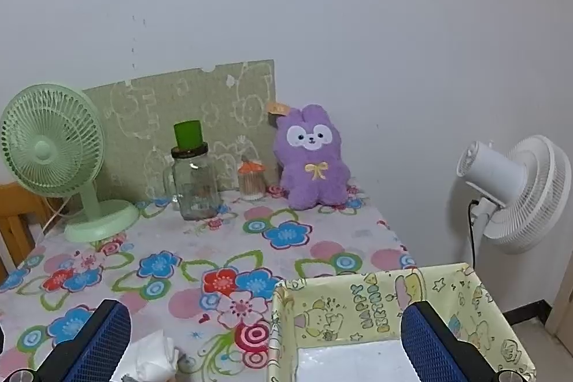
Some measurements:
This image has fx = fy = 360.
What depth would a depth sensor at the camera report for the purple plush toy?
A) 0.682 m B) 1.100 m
A)
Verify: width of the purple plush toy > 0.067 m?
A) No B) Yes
B)
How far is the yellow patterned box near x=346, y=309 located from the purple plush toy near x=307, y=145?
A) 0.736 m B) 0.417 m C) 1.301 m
B)
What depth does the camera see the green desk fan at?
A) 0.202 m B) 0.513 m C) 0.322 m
B)
